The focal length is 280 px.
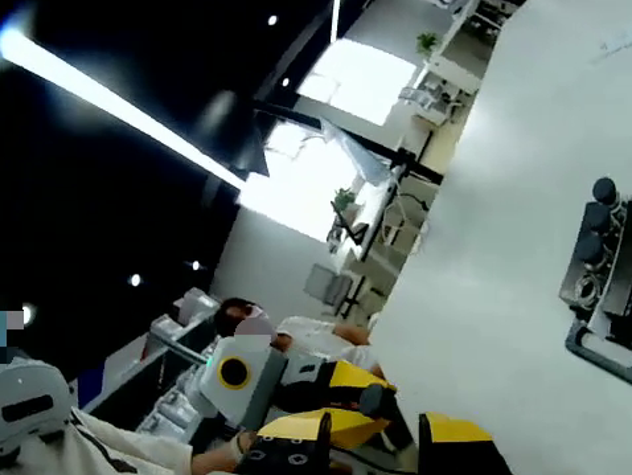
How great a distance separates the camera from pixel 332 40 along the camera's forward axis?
3.63 metres

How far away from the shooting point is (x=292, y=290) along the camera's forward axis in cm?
384.7

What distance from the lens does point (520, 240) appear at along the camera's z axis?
26.9 centimetres

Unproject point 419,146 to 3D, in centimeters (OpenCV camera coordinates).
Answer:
(141.4, -134.5, 366.1)

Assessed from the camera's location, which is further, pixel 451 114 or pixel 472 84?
pixel 451 114

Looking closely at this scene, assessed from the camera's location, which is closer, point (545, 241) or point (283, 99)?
point (545, 241)

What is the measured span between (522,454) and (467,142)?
2.200 ft

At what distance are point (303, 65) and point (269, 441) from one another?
4490 mm

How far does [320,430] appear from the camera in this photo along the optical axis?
0.08m

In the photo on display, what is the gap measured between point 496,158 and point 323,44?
4.32 meters

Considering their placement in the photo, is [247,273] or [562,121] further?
[247,273]

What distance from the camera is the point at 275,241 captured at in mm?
3822

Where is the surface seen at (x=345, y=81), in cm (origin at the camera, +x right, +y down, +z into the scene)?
(34.6, -239.8, 379.6)

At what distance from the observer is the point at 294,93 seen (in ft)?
12.17

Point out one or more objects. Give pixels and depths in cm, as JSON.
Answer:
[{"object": "stopper", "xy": [377, 402], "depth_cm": 11.5}]

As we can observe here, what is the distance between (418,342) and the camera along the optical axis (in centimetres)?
39.4

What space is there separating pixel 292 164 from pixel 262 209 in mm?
733

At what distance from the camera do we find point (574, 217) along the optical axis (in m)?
0.19
